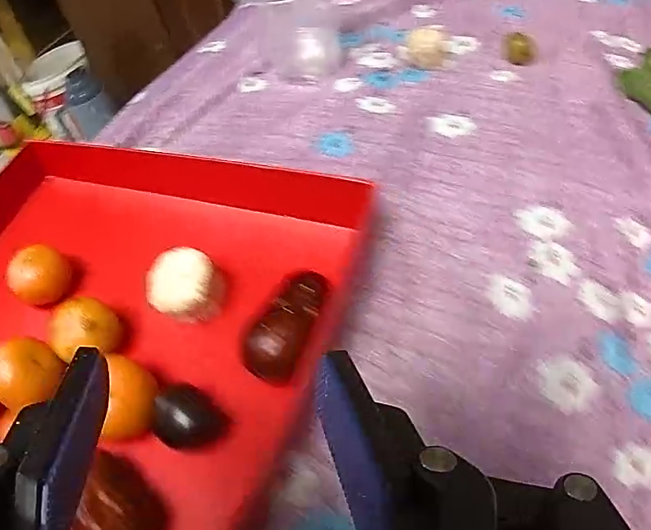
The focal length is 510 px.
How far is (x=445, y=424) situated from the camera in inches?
7.46

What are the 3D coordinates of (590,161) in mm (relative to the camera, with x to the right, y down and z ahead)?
(159, -55, 263)

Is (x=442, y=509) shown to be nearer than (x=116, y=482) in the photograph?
Yes

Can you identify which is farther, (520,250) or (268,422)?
(520,250)

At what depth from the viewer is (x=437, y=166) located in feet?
0.922

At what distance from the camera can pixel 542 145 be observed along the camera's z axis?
0.278 metres

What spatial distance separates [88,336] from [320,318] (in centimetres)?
10.2

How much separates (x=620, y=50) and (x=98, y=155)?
39.9 centimetres

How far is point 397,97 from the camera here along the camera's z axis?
12.90 inches

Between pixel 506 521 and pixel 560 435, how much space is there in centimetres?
12.2

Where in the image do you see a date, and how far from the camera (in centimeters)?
[287,324], 19.3 centimeters

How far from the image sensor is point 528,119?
29.5cm

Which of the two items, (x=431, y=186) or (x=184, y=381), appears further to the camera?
(x=431, y=186)

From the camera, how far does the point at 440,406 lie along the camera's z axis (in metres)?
0.195

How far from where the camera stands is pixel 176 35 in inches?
53.65

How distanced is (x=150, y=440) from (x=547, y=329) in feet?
0.578

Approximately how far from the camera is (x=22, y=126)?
182.9 centimetres

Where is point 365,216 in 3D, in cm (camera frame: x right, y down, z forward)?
(1.8, -2.1, 22.2)
